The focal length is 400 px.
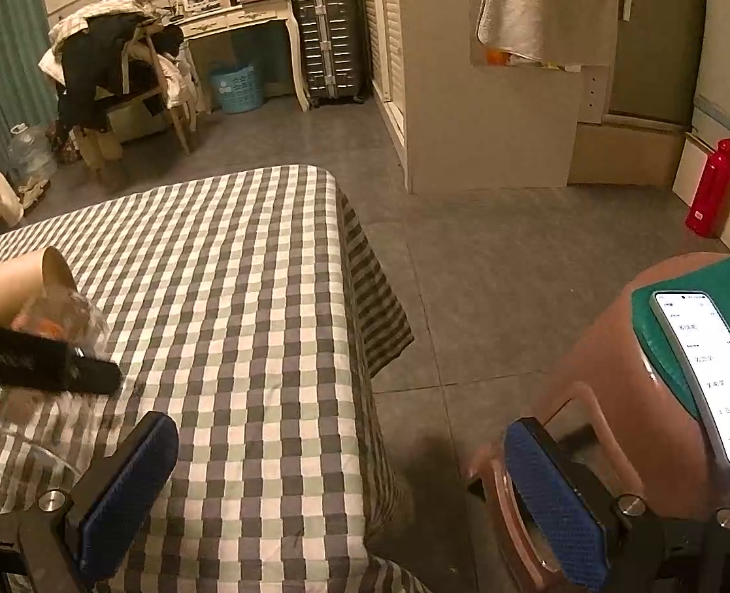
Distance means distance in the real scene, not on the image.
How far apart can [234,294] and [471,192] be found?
123.8 cm

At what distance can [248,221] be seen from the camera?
0.329 metres

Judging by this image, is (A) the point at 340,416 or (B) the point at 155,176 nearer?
(A) the point at 340,416

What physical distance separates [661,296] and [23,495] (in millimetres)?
476

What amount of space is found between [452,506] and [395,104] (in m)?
1.667

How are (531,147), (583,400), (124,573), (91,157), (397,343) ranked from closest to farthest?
(124,573) → (583,400) → (397,343) → (531,147) → (91,157)

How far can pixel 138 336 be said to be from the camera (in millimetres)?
240

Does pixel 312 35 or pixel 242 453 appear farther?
pixel 312 35

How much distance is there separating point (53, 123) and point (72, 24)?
5.286 feet

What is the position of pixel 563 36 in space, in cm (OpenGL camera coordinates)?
(60.8, 77.9, -92.1)

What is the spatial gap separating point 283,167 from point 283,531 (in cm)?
34.9

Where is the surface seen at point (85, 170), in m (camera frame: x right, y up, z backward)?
(-1.731, 0.804, -1.989)

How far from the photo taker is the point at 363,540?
14.9 centimetres

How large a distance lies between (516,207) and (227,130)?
1628mm

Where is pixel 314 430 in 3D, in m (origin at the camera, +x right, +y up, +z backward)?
(-0.024, -0.065, -0.187)

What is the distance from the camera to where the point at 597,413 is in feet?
0.980

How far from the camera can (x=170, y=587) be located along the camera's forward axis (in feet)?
0.412

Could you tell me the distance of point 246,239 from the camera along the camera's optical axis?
30.8 cm

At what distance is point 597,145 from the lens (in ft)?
4.076

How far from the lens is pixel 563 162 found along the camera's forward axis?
4.201ft

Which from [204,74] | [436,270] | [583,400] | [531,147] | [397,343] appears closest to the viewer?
[583,400]

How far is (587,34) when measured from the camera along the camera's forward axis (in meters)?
0.923

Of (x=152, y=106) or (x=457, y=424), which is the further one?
(x=152, y=106)
